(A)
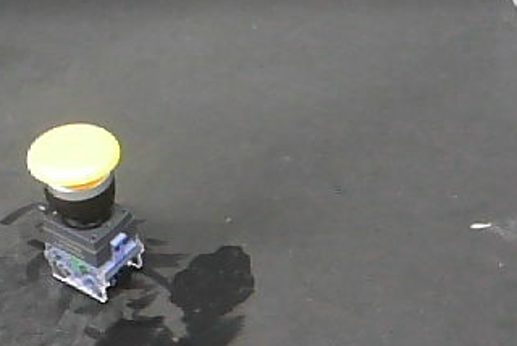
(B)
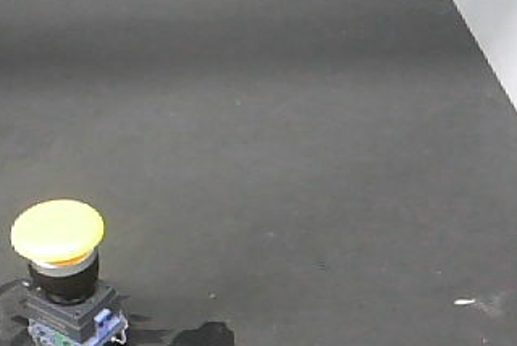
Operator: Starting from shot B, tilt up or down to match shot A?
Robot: Down
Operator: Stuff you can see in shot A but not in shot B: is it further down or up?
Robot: Down
